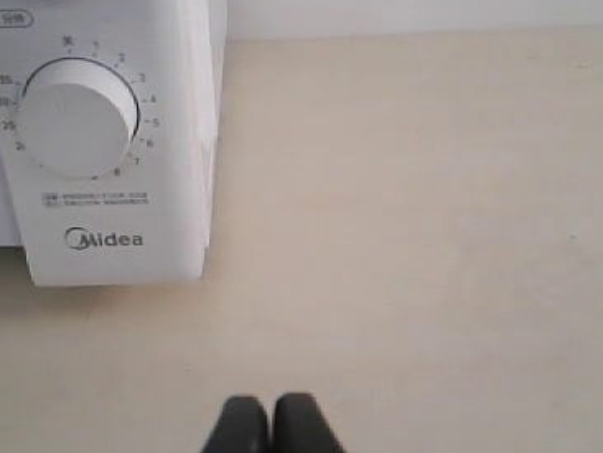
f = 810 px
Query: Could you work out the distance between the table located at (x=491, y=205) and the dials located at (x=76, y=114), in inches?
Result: About 10.0 in apart.
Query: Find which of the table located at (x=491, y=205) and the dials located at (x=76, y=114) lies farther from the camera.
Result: It would be the table.
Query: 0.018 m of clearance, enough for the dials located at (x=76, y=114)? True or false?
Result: False.
